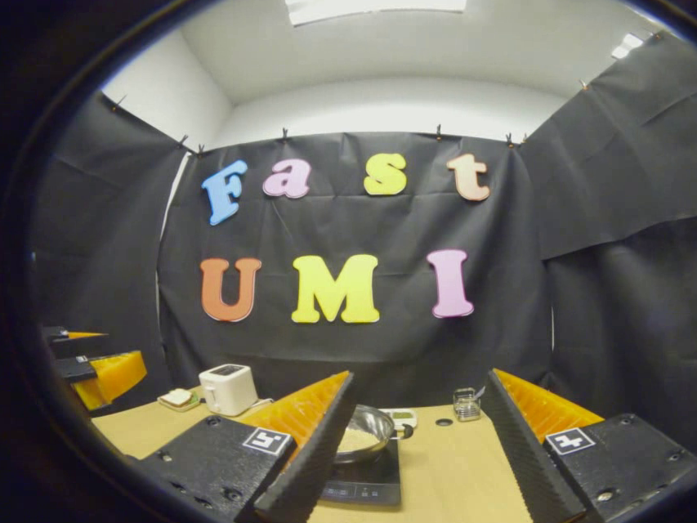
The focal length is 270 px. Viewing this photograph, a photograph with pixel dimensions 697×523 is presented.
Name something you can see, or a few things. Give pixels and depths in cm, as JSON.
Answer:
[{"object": "pot", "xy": [369, 424], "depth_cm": 52.2}, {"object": "white toaster", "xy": [226, 389], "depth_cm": 69.3}]

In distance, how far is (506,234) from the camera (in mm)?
999

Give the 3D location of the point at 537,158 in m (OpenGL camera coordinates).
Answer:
(0.856, 0.590, -0.929)

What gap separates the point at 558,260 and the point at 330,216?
1019 millimetres

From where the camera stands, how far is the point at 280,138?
4.283ft

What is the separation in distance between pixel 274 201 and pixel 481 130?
1.22 m

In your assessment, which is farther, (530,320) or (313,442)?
(530,320)

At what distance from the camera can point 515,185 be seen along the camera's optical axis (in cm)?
104.7

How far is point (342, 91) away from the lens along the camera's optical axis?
1.53m

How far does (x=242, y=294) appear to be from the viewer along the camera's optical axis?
1081 millimetres

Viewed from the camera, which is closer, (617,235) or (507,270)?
(617,235)

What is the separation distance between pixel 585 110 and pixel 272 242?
1469 mm

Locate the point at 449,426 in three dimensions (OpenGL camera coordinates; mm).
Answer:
(259, -553, -588)

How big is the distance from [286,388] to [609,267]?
1.32 m

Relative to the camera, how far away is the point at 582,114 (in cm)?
55.2

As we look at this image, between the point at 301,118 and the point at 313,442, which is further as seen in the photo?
the point at 301,118

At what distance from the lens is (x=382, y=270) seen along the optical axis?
1.07 m

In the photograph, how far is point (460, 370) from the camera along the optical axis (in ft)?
2.91
